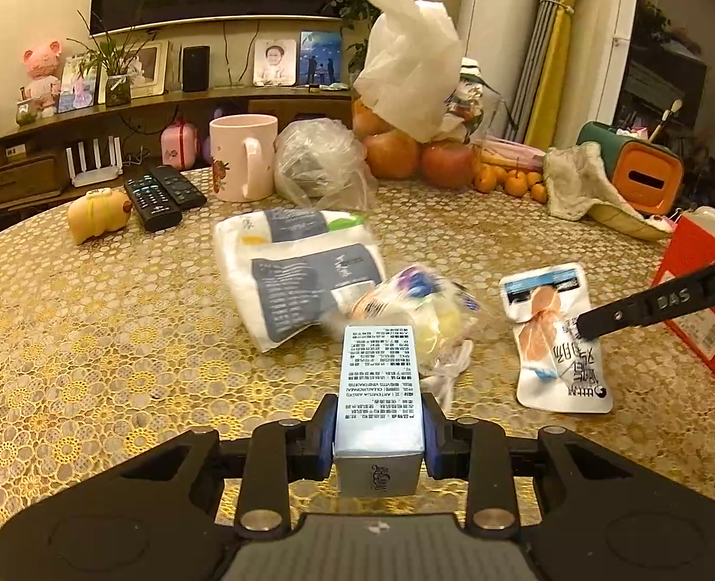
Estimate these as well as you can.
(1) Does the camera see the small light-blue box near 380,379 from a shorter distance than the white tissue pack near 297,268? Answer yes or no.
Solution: Yes
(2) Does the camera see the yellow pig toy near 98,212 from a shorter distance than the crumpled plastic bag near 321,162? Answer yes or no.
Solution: Yes
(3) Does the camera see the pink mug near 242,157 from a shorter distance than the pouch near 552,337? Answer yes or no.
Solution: No
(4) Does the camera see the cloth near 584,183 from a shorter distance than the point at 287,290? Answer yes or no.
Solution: No
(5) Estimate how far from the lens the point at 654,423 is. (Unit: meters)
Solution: 0.213 m
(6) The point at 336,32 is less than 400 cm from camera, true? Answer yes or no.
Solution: Yes
